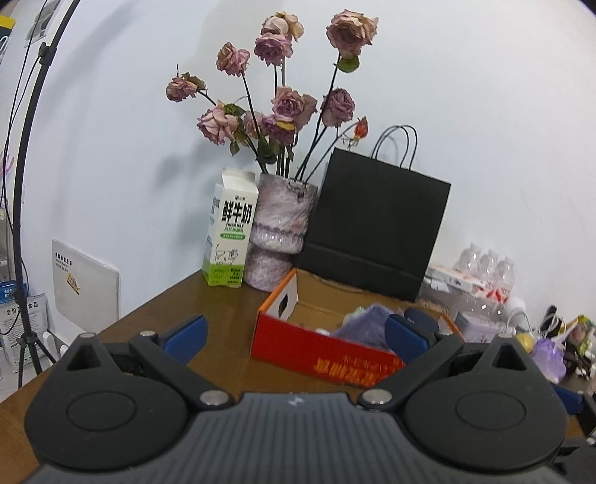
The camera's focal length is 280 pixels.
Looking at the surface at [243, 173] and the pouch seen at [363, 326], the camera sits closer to the pouch seen at [363, 326].
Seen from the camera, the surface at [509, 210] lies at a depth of 577 mm.
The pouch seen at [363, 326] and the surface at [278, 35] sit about 467 mm from each other.
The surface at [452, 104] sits 553 mm from the camera.
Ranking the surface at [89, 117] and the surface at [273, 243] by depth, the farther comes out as the surface at [89, 117].
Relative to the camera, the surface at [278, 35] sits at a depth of 356 mm.
